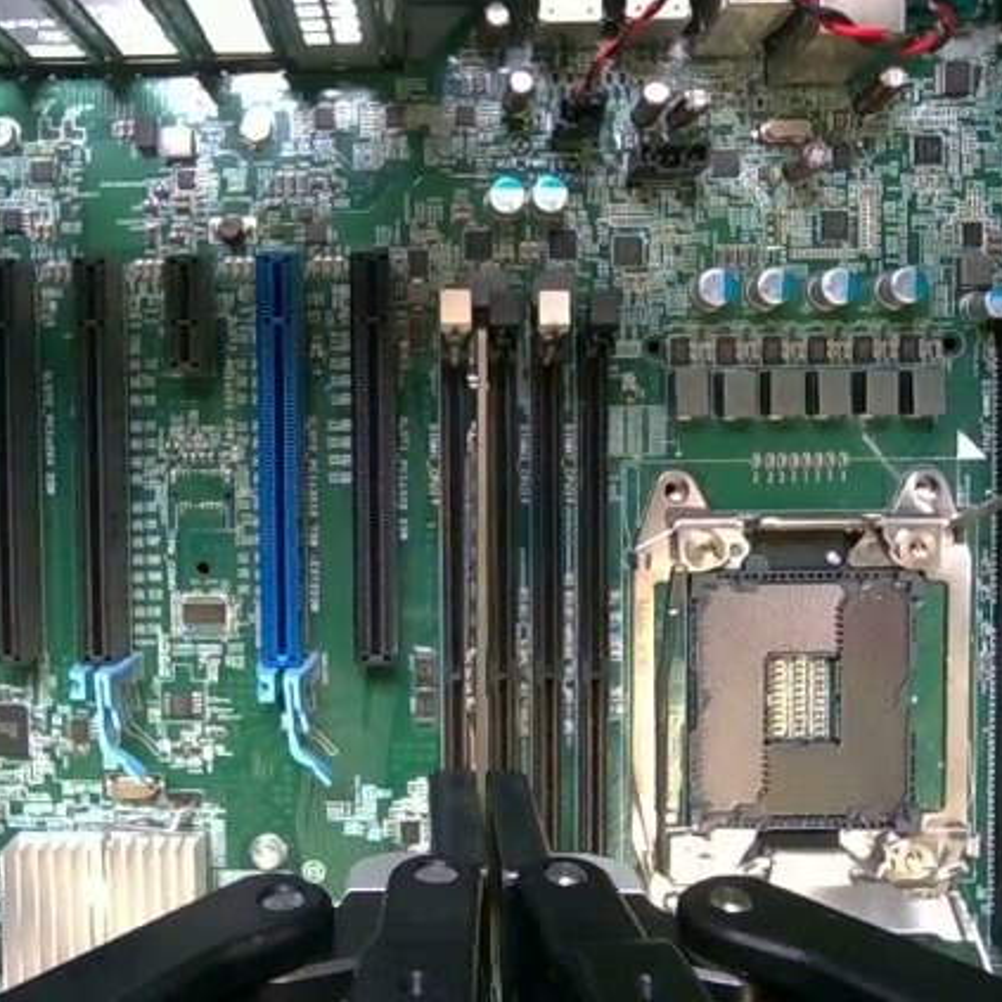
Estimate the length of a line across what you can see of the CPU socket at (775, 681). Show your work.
Physical span ≈ 7.7 cm
Edge pixels: (630, 683), (969, 680)
Span in the image = √((969 - 630)² + (683 - 680)²) = 339 px
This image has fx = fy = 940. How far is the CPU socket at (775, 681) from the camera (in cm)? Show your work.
Depth = focal length · physical span / span in the image = 940 · 7.7 / 339 = 21.4 cm
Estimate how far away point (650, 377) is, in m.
0.21
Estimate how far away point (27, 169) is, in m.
0.21
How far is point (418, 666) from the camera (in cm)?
21.3
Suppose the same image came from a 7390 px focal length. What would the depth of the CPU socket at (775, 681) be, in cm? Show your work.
Depth = focal length · physical span / span in the image = 7390 · 7.7 / 339 = 167.9 cm
